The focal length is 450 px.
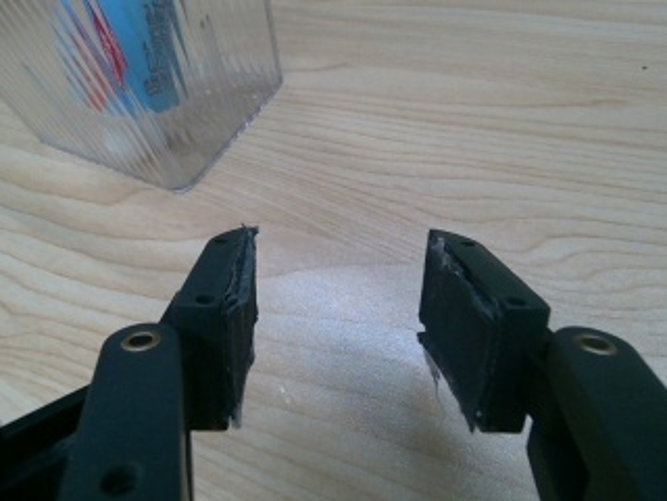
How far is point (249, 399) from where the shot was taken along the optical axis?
0.13 m

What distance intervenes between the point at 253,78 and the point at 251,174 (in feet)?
0.14

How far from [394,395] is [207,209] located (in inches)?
3.83

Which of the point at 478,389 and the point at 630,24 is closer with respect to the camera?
the point at 478,389

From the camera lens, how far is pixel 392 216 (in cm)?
15.9

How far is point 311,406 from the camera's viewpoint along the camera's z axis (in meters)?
0.12

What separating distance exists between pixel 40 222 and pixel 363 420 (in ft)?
0.50

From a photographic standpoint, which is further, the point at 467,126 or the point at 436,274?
the point at 467,126

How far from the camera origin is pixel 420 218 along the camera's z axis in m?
0.16

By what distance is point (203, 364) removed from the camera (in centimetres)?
7.4

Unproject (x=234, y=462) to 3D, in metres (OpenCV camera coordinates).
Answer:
(-0.026, 0.056, 0.118)

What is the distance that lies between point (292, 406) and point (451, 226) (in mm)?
77

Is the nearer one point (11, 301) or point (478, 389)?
point (478, 389)

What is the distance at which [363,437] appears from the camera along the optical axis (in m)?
0.12

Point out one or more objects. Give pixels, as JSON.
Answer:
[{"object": "clear ribbed holder", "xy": [113, 84]}]

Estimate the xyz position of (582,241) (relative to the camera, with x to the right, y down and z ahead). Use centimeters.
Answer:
(7.7, -0.3, 14.5)

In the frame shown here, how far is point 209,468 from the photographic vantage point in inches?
4.65

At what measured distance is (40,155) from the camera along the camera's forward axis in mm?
204
